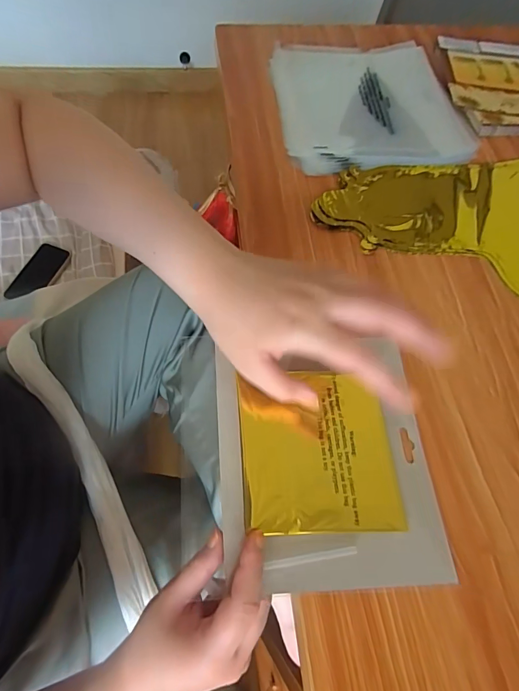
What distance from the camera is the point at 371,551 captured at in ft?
0.887

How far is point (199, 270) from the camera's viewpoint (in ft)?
0.895

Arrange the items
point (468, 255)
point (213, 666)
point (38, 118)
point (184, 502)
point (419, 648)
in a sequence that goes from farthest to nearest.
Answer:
point (184, 502) > point (468, 255) > point (38, 118) > point (419, 648) > point (213, 666)

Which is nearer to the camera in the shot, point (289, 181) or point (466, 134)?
point (289, 181)

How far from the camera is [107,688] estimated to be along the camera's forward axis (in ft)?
0.810

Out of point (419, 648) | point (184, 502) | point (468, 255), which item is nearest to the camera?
point (419, 648)

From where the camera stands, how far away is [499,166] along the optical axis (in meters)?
0.469

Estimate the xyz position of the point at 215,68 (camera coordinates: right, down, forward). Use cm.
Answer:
(-20.6, -115.5, 157.7)

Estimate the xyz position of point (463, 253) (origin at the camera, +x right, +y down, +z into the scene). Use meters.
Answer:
(0.203, -0.094, 0.413)

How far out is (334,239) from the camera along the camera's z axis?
0.398 meters

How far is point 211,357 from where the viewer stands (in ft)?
1.481

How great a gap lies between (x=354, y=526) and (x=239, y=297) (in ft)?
0.600

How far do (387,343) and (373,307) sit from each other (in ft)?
0.076

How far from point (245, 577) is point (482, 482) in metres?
0.201

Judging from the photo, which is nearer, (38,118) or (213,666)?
(213,666)

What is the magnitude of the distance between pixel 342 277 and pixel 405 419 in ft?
0.460

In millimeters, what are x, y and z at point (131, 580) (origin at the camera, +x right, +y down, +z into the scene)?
(-143, 256, 381)

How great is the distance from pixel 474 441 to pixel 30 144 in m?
0.458

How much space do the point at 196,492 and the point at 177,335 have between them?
259 mm

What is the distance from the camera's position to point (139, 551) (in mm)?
401

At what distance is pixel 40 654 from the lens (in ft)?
1.124

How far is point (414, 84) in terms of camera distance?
0.499m

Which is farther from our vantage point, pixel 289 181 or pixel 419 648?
pixel 289 181
